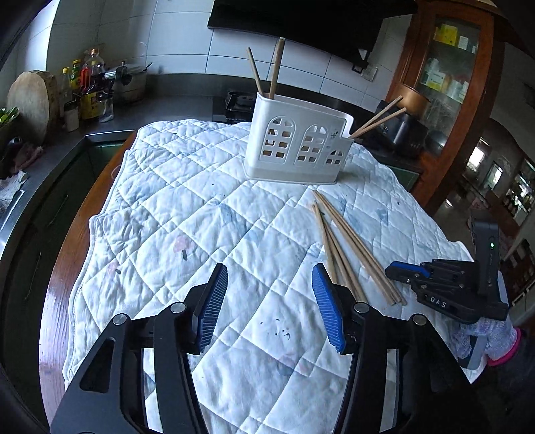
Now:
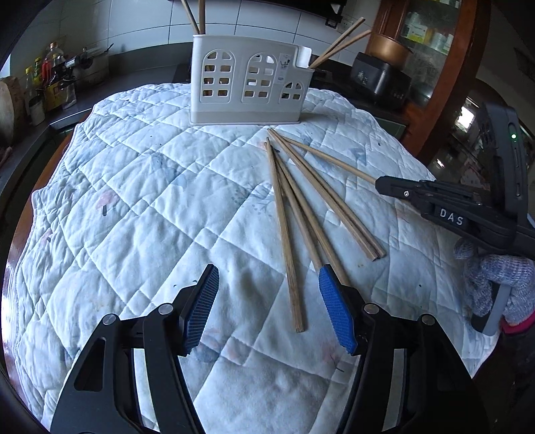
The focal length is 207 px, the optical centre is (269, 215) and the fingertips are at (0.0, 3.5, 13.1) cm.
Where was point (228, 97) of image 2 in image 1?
[284, 159]
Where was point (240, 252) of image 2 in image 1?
[306, 299]
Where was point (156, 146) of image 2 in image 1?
[221, 196]
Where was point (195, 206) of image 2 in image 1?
[268, 261]
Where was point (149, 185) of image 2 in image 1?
[224, 237]
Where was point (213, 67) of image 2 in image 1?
[276, 131]
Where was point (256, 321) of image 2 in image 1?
[318, 346]
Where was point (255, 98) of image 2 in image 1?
[305, 162]
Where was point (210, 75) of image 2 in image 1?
[272, 138]
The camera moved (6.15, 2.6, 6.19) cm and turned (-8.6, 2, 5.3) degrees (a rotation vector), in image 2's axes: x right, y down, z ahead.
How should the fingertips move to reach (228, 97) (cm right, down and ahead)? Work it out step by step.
Match in image 1: (284, 159)
Lens distortion: too large to triangulate
Depth by eye ~ 26.1 cm
Right of the camera ~ -6.0 cm
Down from the camera ~ -17.2 cm
From the fingertips = (right, down, depth) - fingertips = (-6.0, -17.2, 26.1) - (0.0, 3.5, 13.1) = (-6.0, -20.7, 13.0) cm
Is that point where the fingertips would close? no
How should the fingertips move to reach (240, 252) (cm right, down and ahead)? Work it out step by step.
Match in image 1: (306, 299)
Lens distortion: small
Corrected for the turn = (306, 299) rotated by (8.6, -2, -5.3) degrees = (303, 261)
Disparity in x = 303 - 240 = 63 px
Pixels from centre = 303 - 269 = 34 px
Depth = (focal length * move right - pixels from centre * move ahead) / disparity = (207 * 6.15 - 34 * 6.19) / 63 = (1273.05 - 210.46) / 63 = 1062.59 / 63 = 16.9 cm
Right of the camera = (x - centre x) * depth / focal length = (240 - 269) * 16.9 / 207 = -2.4 cm
Down from the camera = (y - centre y) * depth / focal length = (252 - 215) * 16.9 / 207 = 3.0 cm
From the fingertips = (right, down, depth) - fingertips = (-2.4, 3.0, 16.9) - (0.0, 3.5, 13.1) = (-2.4, -0.5, 3.8) cm
Is that point where the fingertips would close? no
